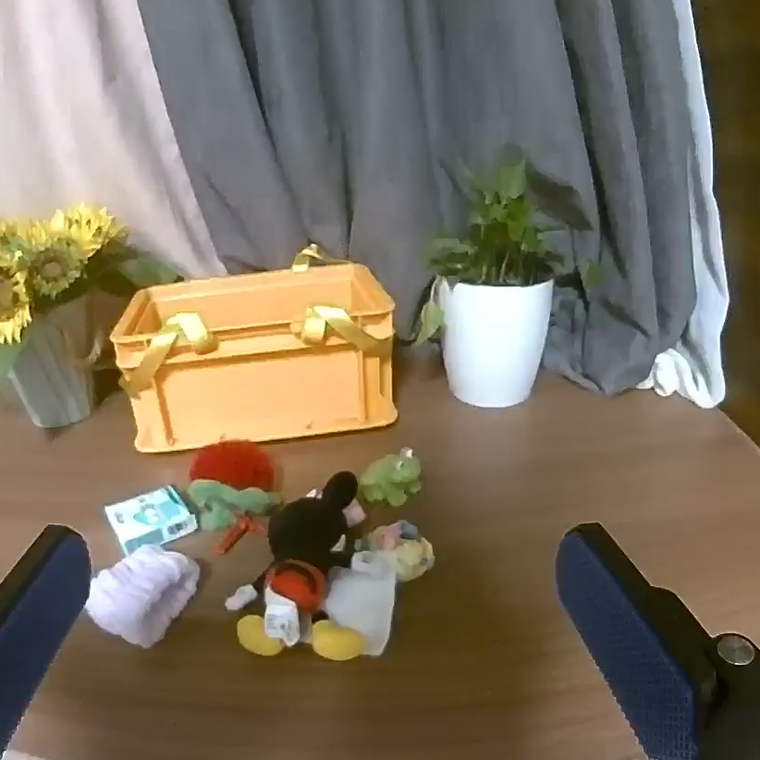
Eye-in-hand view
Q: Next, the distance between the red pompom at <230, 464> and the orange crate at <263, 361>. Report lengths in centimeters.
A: roughly 12.5 centimeters
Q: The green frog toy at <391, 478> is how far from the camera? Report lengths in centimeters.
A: roughly 49.9 centimeters
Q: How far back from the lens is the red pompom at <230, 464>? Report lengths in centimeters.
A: roughly 50.0 centimeters
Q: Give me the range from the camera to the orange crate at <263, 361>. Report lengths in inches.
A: roughly 22.9 inches
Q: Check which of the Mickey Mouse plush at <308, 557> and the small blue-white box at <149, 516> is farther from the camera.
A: the small blue-white box
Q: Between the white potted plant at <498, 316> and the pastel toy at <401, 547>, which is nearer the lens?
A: the pastel toy
